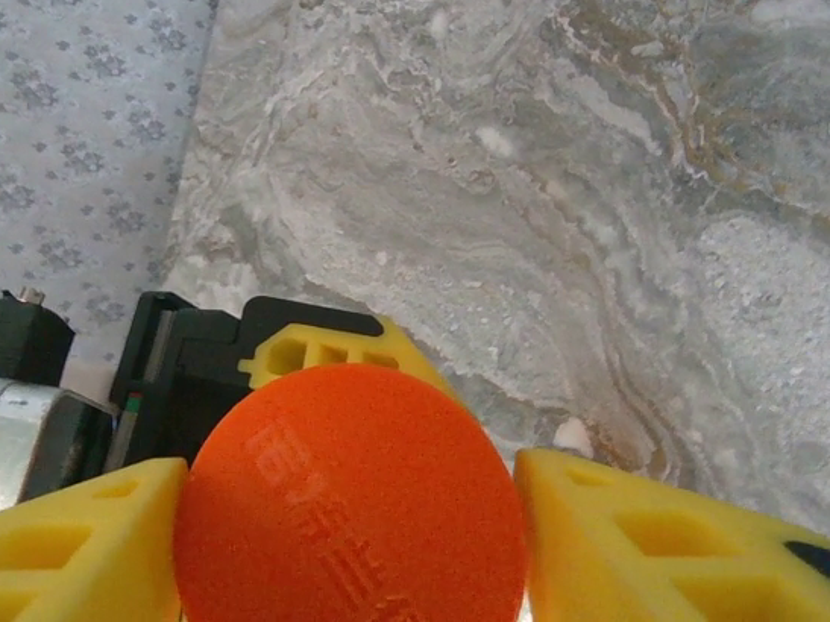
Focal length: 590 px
What's the left-right separation from the fingertips to the marble @ [512, 125]? Roughly is fine.

The left-right offset of the marble @ [512, 125] with respect to the end effector is 101 millimeters right.

Give me the depth of the marble @ [512, 125]. Roughly is fine.

The marble @ [512, 125] appears at a camera distance of 362 millimeters.

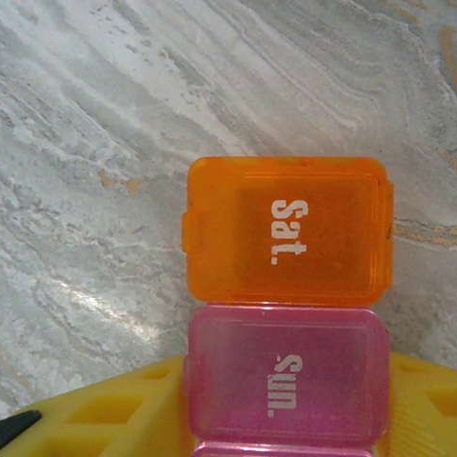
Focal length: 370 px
What's the left-right separation from the fingertips to the lid @ [280, 228]? Roughly is fine.

The left-right offset of the lid @ [280, 228] with respect to the end effector is 1 millimeter left.

Give me the depth of the lid @ [280, 228]. Roughly is fine.

The lid @ [280, 228] appears at a camera distance of 72 millimeters.

